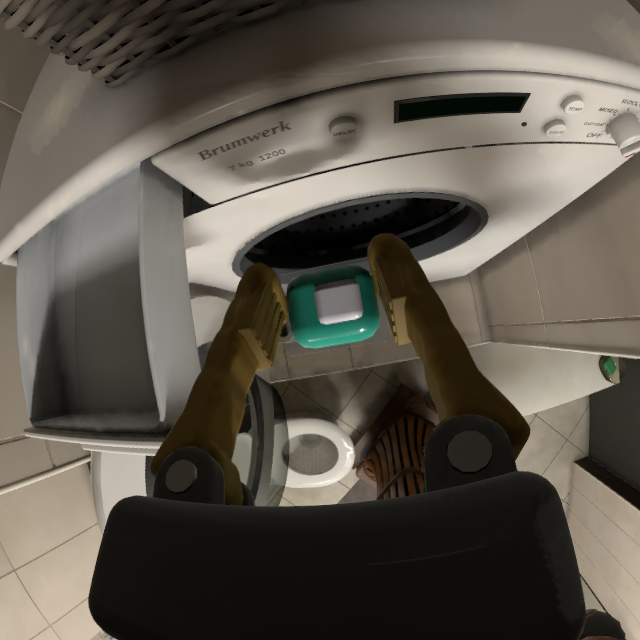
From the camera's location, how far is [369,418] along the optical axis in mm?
1687

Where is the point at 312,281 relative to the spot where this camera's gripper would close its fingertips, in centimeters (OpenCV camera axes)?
(-0.6, 0.2, -0.4)

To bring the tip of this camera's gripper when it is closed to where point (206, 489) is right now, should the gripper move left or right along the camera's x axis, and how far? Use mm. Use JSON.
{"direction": "left", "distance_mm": 28}

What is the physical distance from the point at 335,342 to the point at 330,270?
1.21 inches

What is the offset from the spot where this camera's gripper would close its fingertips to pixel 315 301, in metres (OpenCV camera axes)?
(-0.005, 0.010, -0.006)

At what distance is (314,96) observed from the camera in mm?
122

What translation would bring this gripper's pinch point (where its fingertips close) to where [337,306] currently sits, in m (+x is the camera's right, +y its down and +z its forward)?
(0.004, 0.012, -0.010)

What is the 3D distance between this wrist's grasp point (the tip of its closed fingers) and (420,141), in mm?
118

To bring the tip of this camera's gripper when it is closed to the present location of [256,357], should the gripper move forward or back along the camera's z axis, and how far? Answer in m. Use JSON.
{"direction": "back", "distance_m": 0.021}

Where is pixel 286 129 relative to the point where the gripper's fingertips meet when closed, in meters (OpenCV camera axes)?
(-0.020, -0.082, 0.008)

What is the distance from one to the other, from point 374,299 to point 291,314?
36mm

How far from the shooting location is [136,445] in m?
0.138

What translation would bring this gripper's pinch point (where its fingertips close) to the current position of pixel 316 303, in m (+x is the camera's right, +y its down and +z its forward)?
(-0.004, 0.011, -0.007)

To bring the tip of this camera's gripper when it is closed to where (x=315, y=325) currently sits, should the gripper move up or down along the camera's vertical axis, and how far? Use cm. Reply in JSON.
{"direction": "down", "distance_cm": 2.0}

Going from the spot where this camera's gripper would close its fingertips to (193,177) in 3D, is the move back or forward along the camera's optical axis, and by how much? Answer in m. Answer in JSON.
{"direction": "forward", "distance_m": 0.032}

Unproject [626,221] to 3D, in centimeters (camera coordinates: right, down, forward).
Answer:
(37.0, -11.9, 23.3)

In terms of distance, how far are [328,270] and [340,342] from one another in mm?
31

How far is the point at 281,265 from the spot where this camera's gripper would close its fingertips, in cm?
40.7

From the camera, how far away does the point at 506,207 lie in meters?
0.308

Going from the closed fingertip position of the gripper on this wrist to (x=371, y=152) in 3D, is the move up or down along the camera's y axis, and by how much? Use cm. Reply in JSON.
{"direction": "up", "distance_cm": 8.9}
